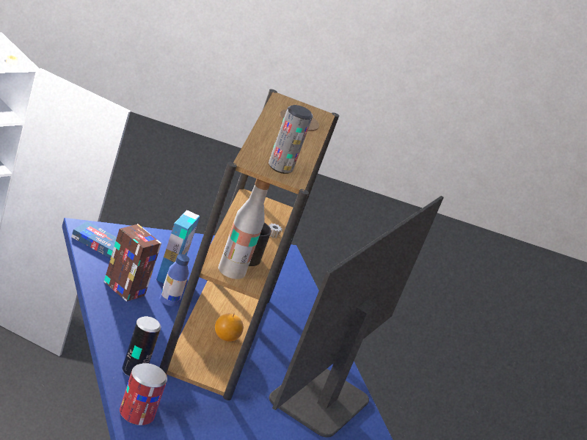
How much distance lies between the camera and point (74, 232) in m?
2.99

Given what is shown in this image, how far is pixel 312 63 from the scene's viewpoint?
5510mm

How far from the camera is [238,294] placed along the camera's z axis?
3.00 m

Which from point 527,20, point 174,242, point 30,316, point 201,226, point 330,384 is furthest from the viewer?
point 527,20

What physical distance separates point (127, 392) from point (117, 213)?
2.47m

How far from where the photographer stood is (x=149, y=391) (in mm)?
2436

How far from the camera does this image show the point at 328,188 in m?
5.67

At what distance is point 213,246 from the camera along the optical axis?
103.81 inches

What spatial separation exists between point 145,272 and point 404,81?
9.557 feet

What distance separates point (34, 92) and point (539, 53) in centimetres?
260.4

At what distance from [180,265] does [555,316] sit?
2856 mm

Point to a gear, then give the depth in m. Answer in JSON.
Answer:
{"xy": [275, 230], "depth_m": 2.744}

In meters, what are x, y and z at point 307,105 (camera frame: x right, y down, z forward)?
(0.031, -0.264, 2.782)

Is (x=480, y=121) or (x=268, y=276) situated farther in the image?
(x=480, y=121)

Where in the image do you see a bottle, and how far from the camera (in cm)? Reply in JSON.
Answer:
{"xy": [175, 281], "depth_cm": 285.1}

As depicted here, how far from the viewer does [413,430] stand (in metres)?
4.26

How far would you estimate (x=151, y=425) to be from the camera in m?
2.50

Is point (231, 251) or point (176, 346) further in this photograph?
point (176, 346)

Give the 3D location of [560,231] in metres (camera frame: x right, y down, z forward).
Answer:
(1.279, 0.055, 5.809)
